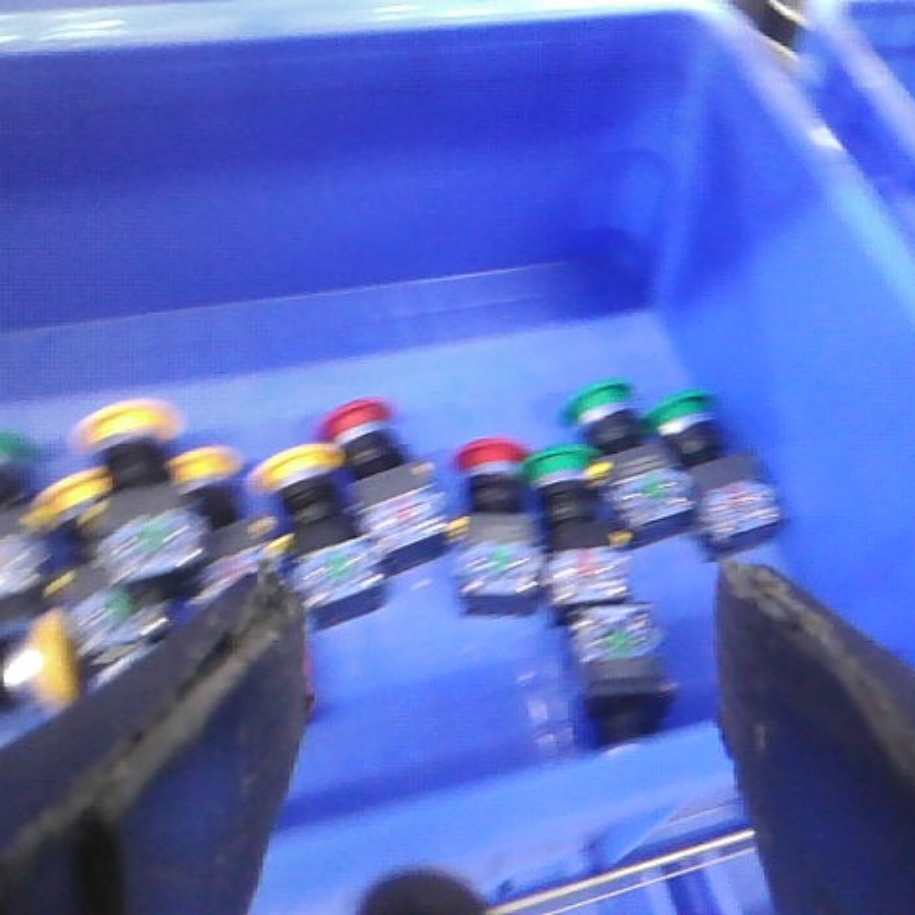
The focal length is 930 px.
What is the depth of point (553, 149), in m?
0.468
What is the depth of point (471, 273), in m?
0.527
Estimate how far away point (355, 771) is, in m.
0.373
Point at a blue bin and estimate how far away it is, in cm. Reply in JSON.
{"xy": [258, 214], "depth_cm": 44.8}
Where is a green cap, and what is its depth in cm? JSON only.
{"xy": [609, 391], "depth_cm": 45.5}
